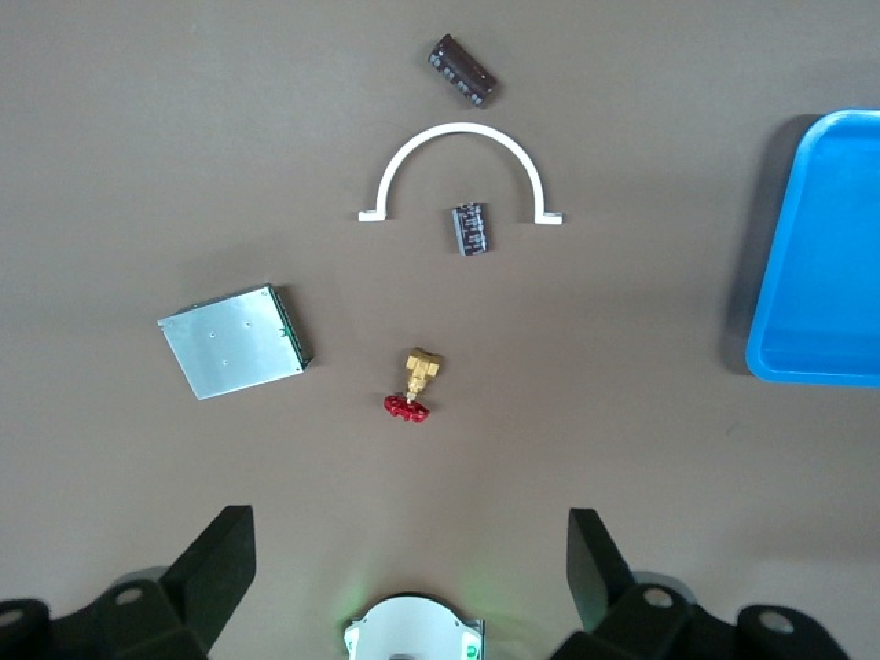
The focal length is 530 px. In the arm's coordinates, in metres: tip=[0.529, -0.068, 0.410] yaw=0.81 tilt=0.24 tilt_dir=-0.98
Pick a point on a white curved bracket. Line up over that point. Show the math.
White curved bracket: at (462, 127)
Where the gripper would land: (454, 269)
Offset right in the image ~ 0.010 m
Offset up in the image ~ 0.138 m
Image right, in the arm's axes = (cos(yaw), sin(yaw)) = (cos(0.81), sin(0.81)) = (0.689, 0.724)
Image up, in the arm's axes = (-sin(yaw), cos(yaw)) = (-0.724, 0.689)
Move = offset right * image right + offset up * image up = 0.010 * (0.689, 0.724) + 0.138 * (-0.724, 0.689) = (-0.093, 0.102) m
Goal = tip + move = (0.529, -0.068) + (-0.093, 0.102) = (0.436, 0.034) m
Distance to move = sqrt((-0.093)**2 + 0.102**2) = 0.138 m
Lined up before moving (within 0.02 m)? 0.138 >= 0.02, so no
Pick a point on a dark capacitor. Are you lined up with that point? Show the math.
Dark capacitor: at (447, 58)
Where the gripper would land: (454, 269)
Offset right in the image ~ -0.002 m
Offset up in the image ~ 0.195 m
Image right, in the arm's axes = (cos(yaw), sin(yaw)) = (cos(0.81), sin(0.81)) = (0.689, 0.724)
Image up, in the arm's axes = (-sin(yaw), cos(yaw)) = (-0.724, 0.689)
Move = offset right * image right + offset up * image up = -0.002 * (0.689, 0.724) + 0.195 * (-0.724, 0.689) = (-0.143, 0.133) m
Goal = tip + move = (0.529, -0.068) + (-0.143, 0.133) = (0.386, 0.065) m
Distance to move = sqrt((-0.143)**2 + 0.133**2) = 0.195 m
Lined up (within 0.02 m)? 0.195 >= 0.02, so no
